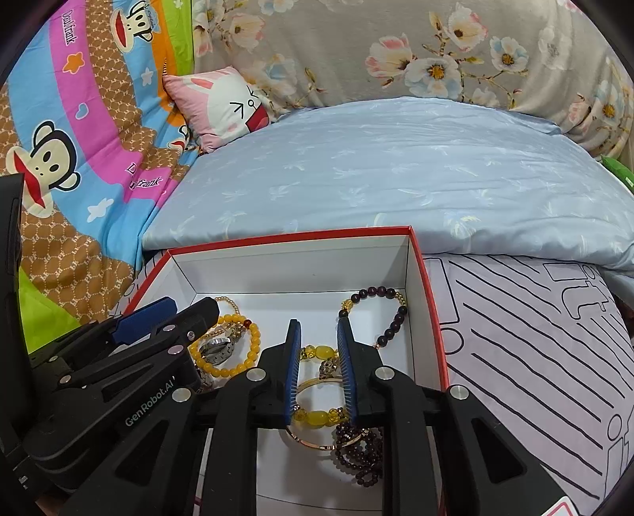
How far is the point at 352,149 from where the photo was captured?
41.0cm

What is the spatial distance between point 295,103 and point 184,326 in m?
1.00

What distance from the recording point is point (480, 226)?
198 millimetres

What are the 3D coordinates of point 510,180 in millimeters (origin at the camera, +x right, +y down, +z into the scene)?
(283, -128, 263)

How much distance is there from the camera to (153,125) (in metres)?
0.50

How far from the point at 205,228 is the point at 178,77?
0.70m

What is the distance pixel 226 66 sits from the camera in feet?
2.35

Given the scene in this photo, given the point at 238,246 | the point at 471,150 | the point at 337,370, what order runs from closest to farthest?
the point at 337,370, the point at 238,246, the point at 471,150

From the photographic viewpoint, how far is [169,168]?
1.494ft

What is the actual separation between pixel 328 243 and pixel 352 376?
4.69 inches

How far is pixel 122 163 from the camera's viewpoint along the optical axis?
0.39 metres

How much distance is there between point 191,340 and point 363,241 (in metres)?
0.13

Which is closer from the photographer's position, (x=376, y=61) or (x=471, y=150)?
(x=471, y=150)

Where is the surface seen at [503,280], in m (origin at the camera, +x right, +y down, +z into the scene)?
(0.175, 0.013, 0.184)

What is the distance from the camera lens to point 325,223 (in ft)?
0.80

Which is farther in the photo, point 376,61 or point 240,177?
point 376,61

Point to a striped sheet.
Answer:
[535,337]

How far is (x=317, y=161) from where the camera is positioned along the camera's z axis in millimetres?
387
